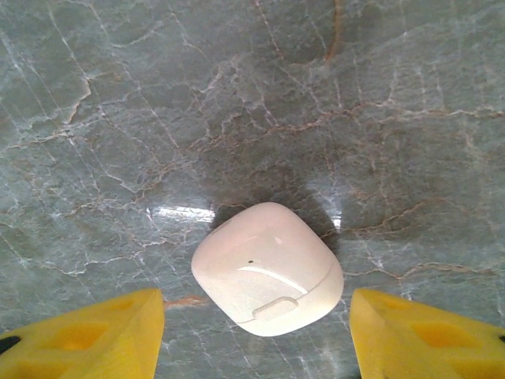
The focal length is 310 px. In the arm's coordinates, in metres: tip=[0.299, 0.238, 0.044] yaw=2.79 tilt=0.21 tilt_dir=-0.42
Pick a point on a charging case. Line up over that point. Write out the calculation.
Charging case: at (267, 270)
Going straight down, the gripper lands at: (259, 292)
Offset right in the image ≈ 0.002 m
Offset up in the image ≈ 0.008 m
Image right, in the arm's axes = (cos(yaw), sin(yaw)) = (cos(2.79), sin(2.79)) = (-0.939, 0.344)
Image up, in the arm's axes = (-sin(yaw), cos(yaw)) = (-0.344, -0.939)
Move = offset right · image right + offset up · image up = 0.002 · (-0.939, 0.344) + 0.008 · (-0.344, -0.939) = (-0.005, -0.007) m
New position = tip + move = (0.299, 0.238) + (-0.005, -0.007) = (0.294, 0.231) m
Distance to move = √((-0.005)² + (-0.007)²) = 0.009 m
Already lined up (within 0.02 m)? 0.009 < 0.02, so yes
